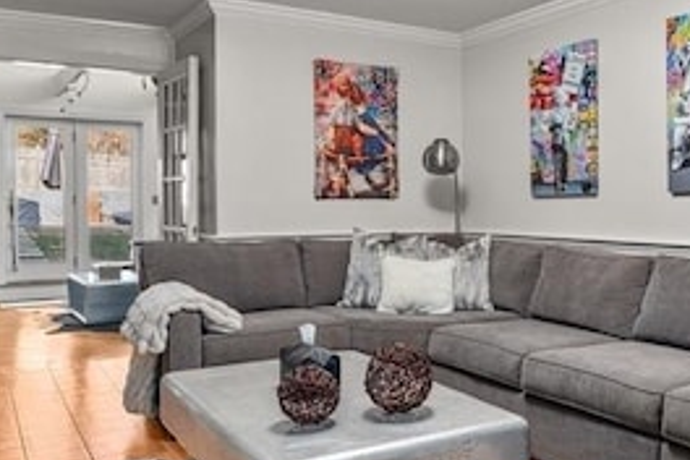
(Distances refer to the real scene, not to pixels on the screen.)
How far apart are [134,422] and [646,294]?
99.7 inches

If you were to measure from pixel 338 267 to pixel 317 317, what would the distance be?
2.07ft

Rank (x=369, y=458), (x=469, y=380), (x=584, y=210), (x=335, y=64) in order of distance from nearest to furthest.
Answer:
(x=369, y=458) → (x=469, y=380) → (x=584, y=210) → (x=335, y=64)

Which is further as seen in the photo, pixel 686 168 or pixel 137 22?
pixel 137 22

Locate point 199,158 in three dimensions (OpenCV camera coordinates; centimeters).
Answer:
(-86, -46, 533)

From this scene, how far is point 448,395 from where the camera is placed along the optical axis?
249cm

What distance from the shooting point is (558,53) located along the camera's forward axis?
15.1 feet

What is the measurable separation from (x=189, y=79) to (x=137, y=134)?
17.6ft

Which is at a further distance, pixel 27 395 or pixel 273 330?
pixel 27 395

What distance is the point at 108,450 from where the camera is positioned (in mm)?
3714

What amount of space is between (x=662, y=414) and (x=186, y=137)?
3.71 metres

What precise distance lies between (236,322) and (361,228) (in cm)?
170

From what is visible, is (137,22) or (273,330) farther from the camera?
(137,22)

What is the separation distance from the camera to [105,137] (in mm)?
10417

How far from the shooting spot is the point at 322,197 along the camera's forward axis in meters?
5.32

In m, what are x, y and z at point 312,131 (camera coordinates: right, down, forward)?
(-0.17, -0.63, 5.28)

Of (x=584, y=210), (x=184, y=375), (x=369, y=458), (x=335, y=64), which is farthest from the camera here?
(x=335, y=64)

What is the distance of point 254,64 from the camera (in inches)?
200

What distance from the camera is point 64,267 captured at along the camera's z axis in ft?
34.2

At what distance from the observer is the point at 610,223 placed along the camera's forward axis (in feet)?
14.0

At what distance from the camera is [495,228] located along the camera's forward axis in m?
5.34

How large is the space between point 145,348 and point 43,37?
8.89 feet

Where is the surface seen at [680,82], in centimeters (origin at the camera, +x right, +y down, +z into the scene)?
(166, -74, 369)
